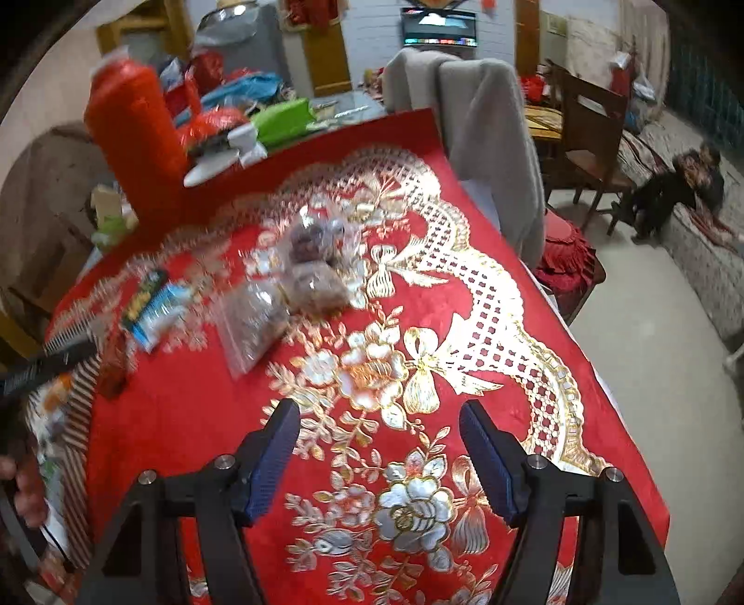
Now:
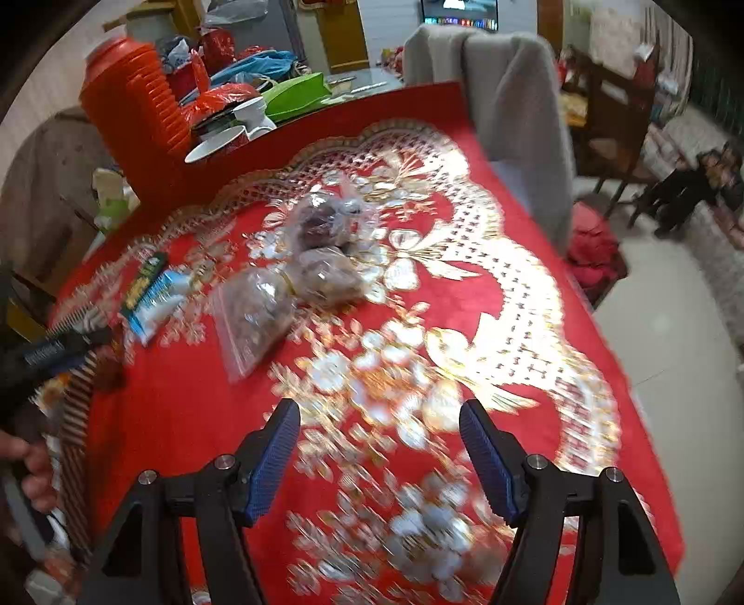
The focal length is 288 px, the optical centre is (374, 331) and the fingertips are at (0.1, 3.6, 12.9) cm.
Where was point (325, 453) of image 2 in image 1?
[318, 437]
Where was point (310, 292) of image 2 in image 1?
[302, 301]
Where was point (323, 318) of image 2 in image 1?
[314, 322]
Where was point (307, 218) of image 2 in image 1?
[297, 237]
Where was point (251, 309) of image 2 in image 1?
[252, 315]
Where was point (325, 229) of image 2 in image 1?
[314, 246]
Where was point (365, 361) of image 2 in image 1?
[351, 357]
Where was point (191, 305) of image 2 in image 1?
[192, 315]
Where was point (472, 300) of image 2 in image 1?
[443, 303]
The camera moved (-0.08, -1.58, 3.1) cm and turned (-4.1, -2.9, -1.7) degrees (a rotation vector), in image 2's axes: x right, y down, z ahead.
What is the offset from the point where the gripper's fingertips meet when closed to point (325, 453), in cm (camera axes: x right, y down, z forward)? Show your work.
Same point in image 1: (318, 437)
Lens distortion: small
Without the rotation = (318, 437) rotated by (4.1, 2.9, 1.7) degrees = (331, 412)
Parallax in y = 412 - 453 = -41 px
Pixels from centre = 412 - 331 = 81 px
Depth = (focal length · move down - pixels from centre · move ahead) / parallax = (288 · (-1.58) - 81 · 3.1) / (-41) = (-455.04 - 251.1) / (-41) = -706.14 / (-41) = 17.2 cm
Right of the camera ≈ -3.2 cm
Down from the camera ≈ 7.9 cm
Offset = (right, down, depth) - fingertips = (-3.2, 7.9, 17.2) - (0.1, 3.6, 12.9) = (-3.3, 4.3, 4.3) cm
Between the fingers? no
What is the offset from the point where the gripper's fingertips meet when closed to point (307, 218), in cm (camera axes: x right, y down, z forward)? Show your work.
Same point in image 1: (297, 237)
Lens distortion: small
Without the rotation = (297, 237) rotated by (4.1, 2.9, 1.7) degrees = (314, 213)
Parallax in x = 314 - 307 = 7 px, too small to triangulate
Estimated depth ≈ 20.5 cm
Right of the camera ≈ -5.1 cm
Down from the camera ≈ -8.6 cm
Offset = (right, down, depth) - fingertips = (-5.1, -8.6, 20.5) - (0.1, 3.6, 12.9) = (-5.2, -12.2, 7.6) cm
Between the fingers? no
